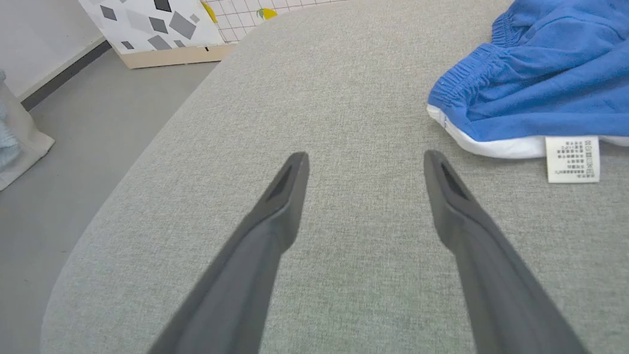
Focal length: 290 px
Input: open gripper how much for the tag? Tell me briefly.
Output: About 1.2in across.
